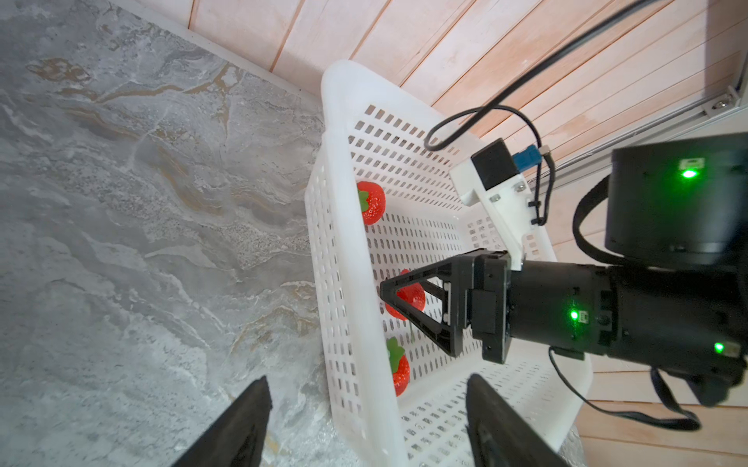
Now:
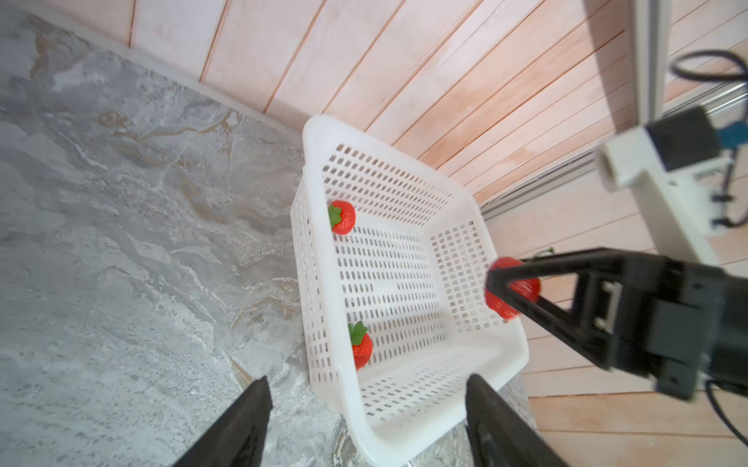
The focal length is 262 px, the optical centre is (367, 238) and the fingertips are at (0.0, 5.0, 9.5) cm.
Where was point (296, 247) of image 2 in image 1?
[313, 242]
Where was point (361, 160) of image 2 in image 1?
[396, 129]
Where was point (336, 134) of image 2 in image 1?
[365, 90]
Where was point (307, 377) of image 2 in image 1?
[329, 408]
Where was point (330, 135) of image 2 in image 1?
[358, 91]
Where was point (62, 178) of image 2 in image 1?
out of view
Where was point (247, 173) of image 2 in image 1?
[249, 147]
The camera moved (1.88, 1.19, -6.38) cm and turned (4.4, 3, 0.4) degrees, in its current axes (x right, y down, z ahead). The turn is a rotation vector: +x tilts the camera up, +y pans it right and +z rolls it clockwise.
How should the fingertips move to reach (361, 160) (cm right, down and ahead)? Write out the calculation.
Match in image 1: (396, 129)
Lens distortion: small
Corrected for the turn = (396, 129) rotated by (-4.4, -3, -0.4) degrees = (381, 152)
Shift in x = 381 - 361 = 20 px
Pixels from centre = 381 - 367 = 14 px
Depth = (focal length × move right - pixels from centre × move ahead) / shift = (262 × 1.88 - 14 × (-6.38)) / 20 = (492.56 - (-89.32)) / 20 = 581.88 / 20 = 29.1 cm
Right of the camera ≈ -0.7 cm
Down from the camera ≈ -8.1 cm
From the fingertips = (right, down, depth) - fingertips = (-0.7, -8.1, 29.1) - (0.0, 5.0, 9.5) = (-0.7, -13.1, 19.6) cm
Would closing now pinch that exact spot? no
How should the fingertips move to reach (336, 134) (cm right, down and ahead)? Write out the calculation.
Match in image 1: (365, 90)
Lens distortion: small
Corrected for the turn = (365, 90) rotated by (-4.4, -3, -0.4) degrees = (351, 115)
Shift in y = 115 - 134 = -19 px
Pixels from centre = 115 - 238 = -123 px
Depth = (focal length × move down - pixels from centre × move ahead) / shift = (262 × 1.19 - (-123) × (-6.38)) / (-19) = (311.78 - 784.74) / (-19) = -472.96 / (-19) = 24.9 cm
Right of the camera ≈ -2.9 cm
Down from the camera ≈ -9.3 cm
From the fingertips = (right, down, depth) - fingertips = (-2.9, -9.3, 24.9) - (0.0, 5.0, 9.5) = (-2.9, -14.3, 15.4) cm
Would closing now pinch that exact spot? no
